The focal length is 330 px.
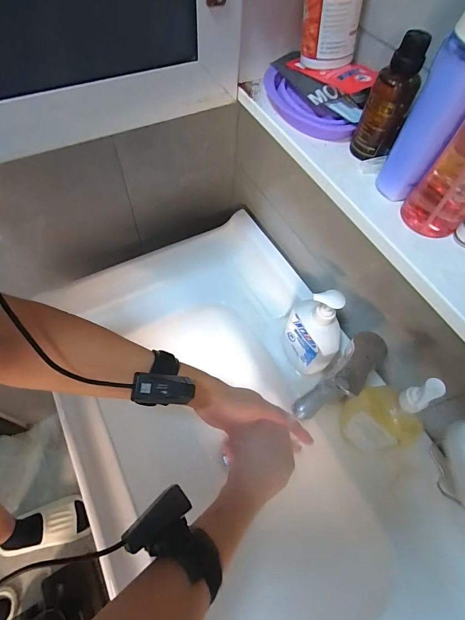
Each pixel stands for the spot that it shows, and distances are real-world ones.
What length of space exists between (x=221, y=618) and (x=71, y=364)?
410 millimetres

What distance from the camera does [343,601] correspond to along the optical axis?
446mm

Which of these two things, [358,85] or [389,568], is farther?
[389,568]

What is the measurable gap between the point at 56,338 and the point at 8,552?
1197mm

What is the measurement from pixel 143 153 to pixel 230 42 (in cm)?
36.1

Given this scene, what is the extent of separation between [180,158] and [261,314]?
1.223 feet

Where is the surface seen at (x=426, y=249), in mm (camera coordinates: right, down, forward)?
(161, -50, 270)

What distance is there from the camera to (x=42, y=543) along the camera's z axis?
1082 millimetres

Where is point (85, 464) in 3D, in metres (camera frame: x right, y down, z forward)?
(-0.233, 0.246, 0.518)

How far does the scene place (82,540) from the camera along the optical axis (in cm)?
114.4

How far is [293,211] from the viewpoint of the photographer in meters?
0.62

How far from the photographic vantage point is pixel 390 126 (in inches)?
11.41

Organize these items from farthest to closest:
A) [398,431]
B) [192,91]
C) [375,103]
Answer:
[398,431], [192,91], [375,103]

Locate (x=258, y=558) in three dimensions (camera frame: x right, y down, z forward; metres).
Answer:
(0.040, 0.382, 0.500)

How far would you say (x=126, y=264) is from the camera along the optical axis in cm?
67.0

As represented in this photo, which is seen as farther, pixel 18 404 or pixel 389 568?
pixel 18 404

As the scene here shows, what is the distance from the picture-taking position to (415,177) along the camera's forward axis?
0.28 metres

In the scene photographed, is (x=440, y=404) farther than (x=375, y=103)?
Yes

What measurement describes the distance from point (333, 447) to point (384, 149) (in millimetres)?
443

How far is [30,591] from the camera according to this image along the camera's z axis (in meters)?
1.05

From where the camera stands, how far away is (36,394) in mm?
1310

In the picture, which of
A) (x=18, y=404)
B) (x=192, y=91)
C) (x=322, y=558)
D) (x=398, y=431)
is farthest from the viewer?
(x=18, y=404)

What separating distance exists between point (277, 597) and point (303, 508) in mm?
120
